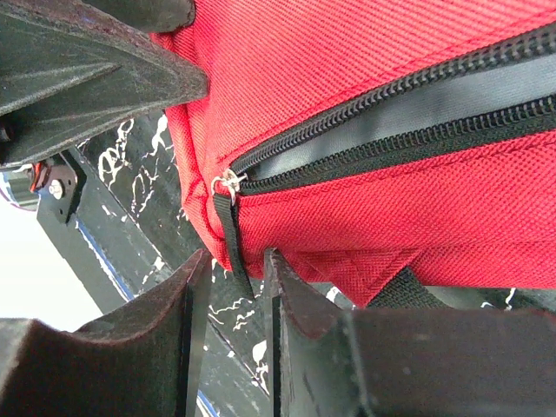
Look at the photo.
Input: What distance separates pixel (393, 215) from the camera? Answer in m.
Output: Somewhere near 0.124m.
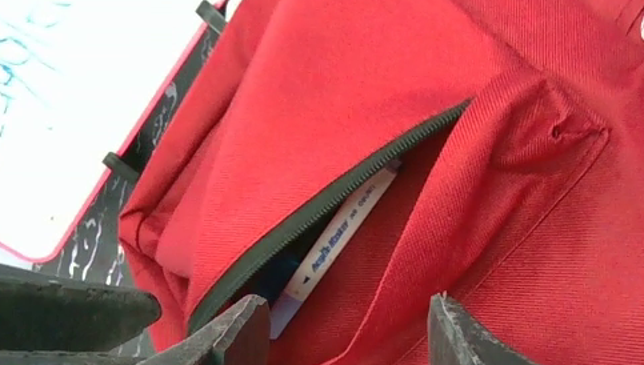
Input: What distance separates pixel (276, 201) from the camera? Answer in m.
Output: Somewhere near 0.235m.
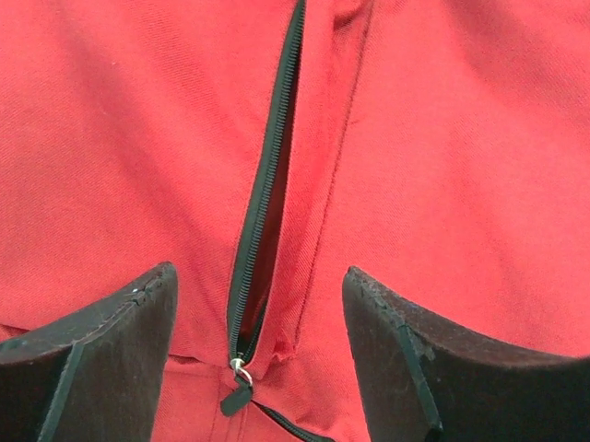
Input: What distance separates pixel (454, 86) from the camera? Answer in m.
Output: Somewhere near 0.224m.
